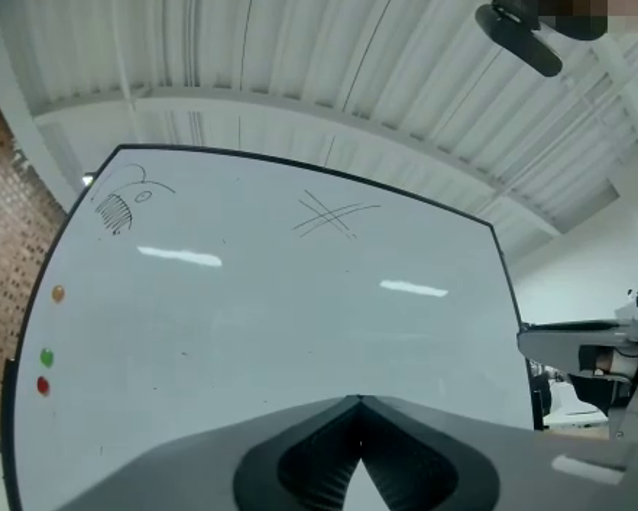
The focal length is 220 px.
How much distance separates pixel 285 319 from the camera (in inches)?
14.07

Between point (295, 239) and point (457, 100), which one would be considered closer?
point (295, 239)

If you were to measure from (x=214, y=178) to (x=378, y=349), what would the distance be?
19.81 inches

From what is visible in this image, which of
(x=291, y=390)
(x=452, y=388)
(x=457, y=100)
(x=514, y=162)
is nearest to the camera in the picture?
(x=291, y=390)

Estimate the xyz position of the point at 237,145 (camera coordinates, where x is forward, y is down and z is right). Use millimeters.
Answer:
(1866, -966, -721)

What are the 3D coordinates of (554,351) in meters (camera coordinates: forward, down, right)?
(0.104, 0.071, 0.191)

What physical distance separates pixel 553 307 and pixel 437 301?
3490 millimetres

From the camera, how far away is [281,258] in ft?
1.367

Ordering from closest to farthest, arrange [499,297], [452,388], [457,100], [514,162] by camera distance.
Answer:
[452,388], [499,297], [457,100], [514,162]

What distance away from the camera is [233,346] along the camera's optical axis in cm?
31.9

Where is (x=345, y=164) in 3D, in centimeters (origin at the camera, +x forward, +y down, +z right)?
(201.6, -86.0, 22.3)

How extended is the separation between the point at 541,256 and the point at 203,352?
4097 mm

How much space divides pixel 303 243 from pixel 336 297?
0.418ft

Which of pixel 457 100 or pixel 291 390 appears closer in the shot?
pixel 291 390

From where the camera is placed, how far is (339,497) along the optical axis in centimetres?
6.5

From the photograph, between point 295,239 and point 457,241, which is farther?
point 457,241

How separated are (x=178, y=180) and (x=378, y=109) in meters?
1.647

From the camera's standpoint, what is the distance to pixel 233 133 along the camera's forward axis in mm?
1771

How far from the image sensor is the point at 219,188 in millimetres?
477

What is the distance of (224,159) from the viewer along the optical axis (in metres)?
0.526

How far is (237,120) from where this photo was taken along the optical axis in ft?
5.481

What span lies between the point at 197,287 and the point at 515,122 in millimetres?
2407

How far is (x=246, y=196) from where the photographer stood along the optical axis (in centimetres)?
47.9
